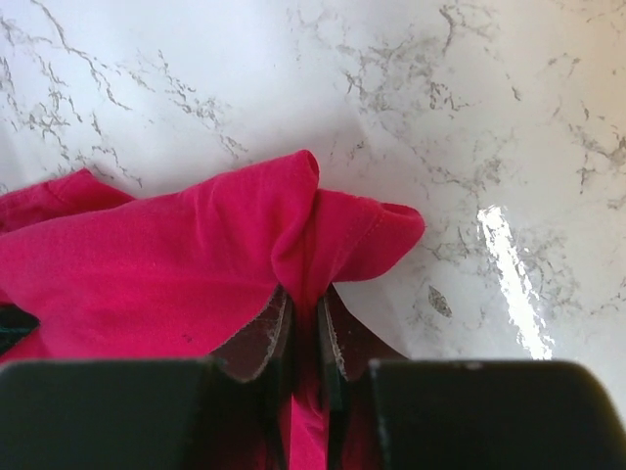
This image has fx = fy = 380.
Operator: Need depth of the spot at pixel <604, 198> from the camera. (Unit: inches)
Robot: Roughly 4.7in.
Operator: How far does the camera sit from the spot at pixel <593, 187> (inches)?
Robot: I'd estimate 4.7in.
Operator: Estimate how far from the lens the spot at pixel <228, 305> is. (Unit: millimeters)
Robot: The spot at pixel <228, 305> sits about 155mm away.
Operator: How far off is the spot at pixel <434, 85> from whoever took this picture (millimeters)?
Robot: I'd say 129mm.
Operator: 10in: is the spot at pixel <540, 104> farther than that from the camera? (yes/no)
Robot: No.
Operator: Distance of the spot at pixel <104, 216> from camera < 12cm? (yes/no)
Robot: No.
